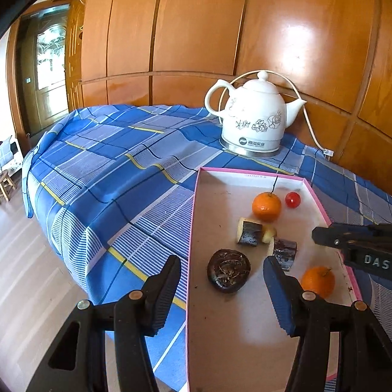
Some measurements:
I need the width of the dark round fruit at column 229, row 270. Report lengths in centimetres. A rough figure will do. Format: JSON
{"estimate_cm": 4}
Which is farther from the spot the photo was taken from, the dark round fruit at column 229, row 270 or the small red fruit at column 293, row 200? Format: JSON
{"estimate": "small red fruit"}
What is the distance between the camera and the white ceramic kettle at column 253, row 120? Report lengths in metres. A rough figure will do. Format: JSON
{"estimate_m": 0.35}
